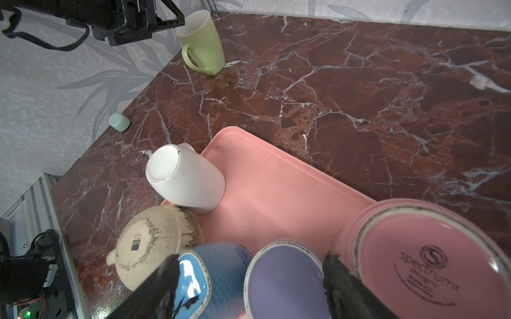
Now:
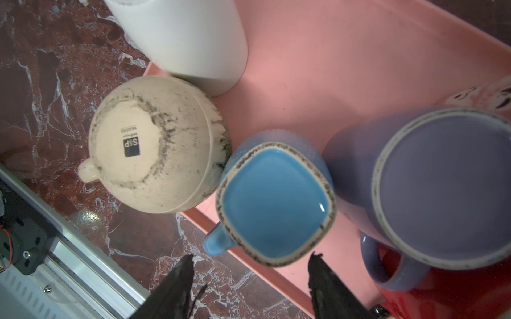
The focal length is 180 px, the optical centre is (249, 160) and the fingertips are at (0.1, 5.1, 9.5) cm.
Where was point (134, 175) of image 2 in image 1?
[131, 262]
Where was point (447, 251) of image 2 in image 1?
out of view
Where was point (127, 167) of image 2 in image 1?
[129, 256]
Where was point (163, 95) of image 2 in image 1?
[159, 218]
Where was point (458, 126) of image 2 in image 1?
[290, 253]
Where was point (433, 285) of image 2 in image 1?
out of view
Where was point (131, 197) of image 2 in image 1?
[125, 275]
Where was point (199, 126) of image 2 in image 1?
[173, 236]
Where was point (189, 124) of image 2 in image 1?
[167, 235]
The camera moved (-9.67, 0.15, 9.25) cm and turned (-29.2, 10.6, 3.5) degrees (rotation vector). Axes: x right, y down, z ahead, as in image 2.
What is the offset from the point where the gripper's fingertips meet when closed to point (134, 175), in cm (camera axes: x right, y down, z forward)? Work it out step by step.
In image 1: (131, 262)
Lens distortion: small, but non-square pixels can throw off triangulation
Estimated depth ≈ 11.0 cm
Right of the camera = (x − centre x) × depth ÷ focal length = (134 − 249) × 11.0 ÷ 180 = -7.0 cm
Down from the camera = (y − centre y) × depth ÷ focal length = (175 − 160) × 11.0 ÷ 180 = 0.9 cm
Offset = (right, down, depth) − fingertips = (-7.0, 0.9, 11.0) − (0.1, 5.1, 9.5) = (-7.1, -4.2, 1.5) cm
Between the fingers? no
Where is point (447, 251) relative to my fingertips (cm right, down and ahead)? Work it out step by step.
In image 1: out of view, so can't triangulate
Estimated depth ≈ 8.7 cm
Right of the camera ≈ 9.6 cm
Down from the camera ≈ 4.1 cm
Offset = (right, down, depth) − fingertips = (9.6, 4.1, 8.7) − (0.1, 5.1, 9.5) = (9.5, -1.0, -0.8) cm
Between the fingers? no
